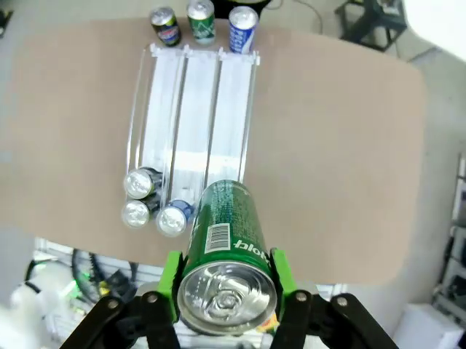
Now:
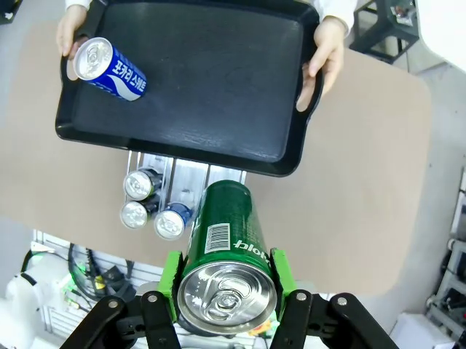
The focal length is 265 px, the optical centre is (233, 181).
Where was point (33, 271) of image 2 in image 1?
[36, 280]
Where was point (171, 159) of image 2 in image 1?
[169, 158]
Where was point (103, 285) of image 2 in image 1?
[107, 290]
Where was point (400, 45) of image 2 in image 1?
[388, 35]
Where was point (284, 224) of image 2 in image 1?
[285, 216]
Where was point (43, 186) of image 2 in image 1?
[43, 193]
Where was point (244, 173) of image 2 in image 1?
[242, 169]
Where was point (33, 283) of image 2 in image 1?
[38, 291]
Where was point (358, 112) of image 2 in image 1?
[352, 101]
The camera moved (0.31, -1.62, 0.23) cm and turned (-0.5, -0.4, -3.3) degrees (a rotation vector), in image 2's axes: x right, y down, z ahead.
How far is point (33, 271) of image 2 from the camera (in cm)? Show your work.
In image 1: (36, 280)
Lens distortion: too large to triangulate
Depth by eye ≈ 58.9 cm
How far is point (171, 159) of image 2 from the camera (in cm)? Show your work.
In image 1: (169, 158)
Lens distortion: small
Without the rotation = (169, 158) rotated by (0.5, 0.4, 3.3) degrees = (172, 152)
Parallax in y = 152 - 159 = -7 px, too small to triangulate
Depth by eye ≈ 55.6 cm
